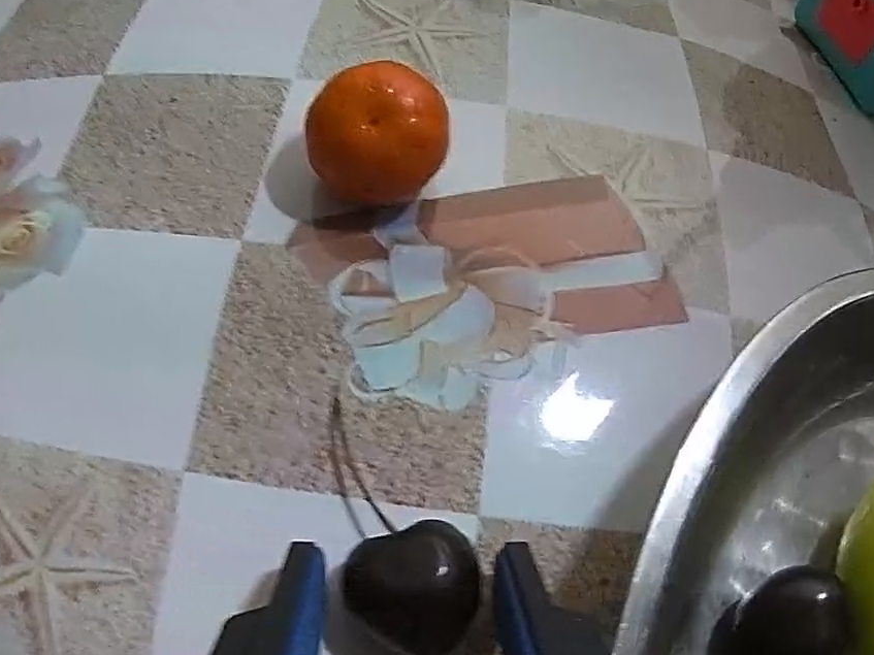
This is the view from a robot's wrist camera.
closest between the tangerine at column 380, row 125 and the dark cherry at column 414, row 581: the dark cherry
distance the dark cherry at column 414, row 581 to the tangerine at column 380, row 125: 10 centimetres
